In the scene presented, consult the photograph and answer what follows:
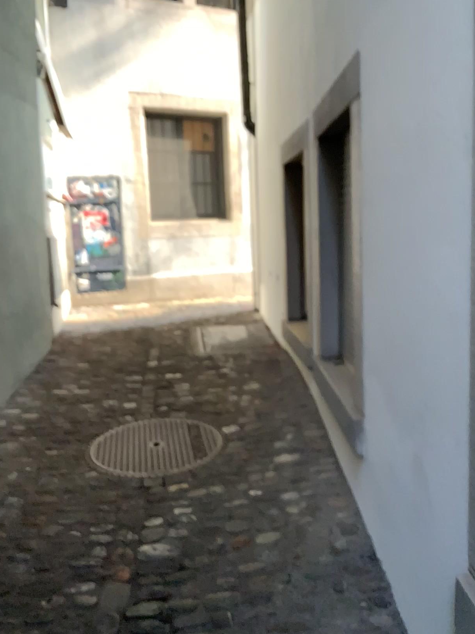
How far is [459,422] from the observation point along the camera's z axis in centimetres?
131

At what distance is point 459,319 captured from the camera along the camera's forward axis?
1288 millimetres

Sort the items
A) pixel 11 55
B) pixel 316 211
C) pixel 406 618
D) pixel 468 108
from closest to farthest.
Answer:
pixel 468 108, pixel 406 618, pixel 316 211, pixel 11 55

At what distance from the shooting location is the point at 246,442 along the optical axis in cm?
321

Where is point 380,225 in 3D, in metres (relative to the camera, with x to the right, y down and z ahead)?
(0.44, -0.28, 1.91)

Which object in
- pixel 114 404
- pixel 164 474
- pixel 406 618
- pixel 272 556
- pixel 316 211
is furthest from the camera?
pixel 114 404

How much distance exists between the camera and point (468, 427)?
49.1 inches

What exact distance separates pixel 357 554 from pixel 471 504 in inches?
40.3

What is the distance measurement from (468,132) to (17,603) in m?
1.89

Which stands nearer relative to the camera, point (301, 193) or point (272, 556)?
point (272, 556)

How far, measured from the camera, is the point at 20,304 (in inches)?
168

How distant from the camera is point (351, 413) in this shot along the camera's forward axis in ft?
8.04

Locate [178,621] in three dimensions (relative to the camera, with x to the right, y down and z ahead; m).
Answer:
(-0.18, 0.92, 1.90)

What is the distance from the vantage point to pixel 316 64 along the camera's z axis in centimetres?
300

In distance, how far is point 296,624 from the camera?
1857mm

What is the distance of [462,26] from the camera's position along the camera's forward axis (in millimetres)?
1203

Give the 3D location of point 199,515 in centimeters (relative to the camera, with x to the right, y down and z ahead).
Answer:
(-15, 80, 253)

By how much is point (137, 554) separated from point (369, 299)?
4.03ft

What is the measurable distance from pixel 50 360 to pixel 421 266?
12.2 feet

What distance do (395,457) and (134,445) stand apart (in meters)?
1.73

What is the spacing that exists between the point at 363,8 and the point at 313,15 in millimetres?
1084

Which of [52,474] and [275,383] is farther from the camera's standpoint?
[275,383]
